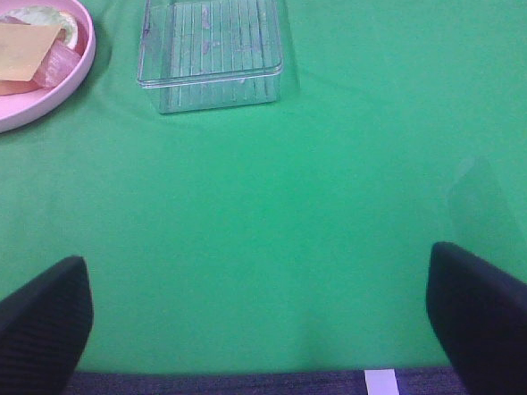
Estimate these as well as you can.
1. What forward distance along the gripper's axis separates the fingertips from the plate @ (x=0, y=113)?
33.9 cm
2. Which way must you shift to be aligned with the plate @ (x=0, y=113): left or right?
Left
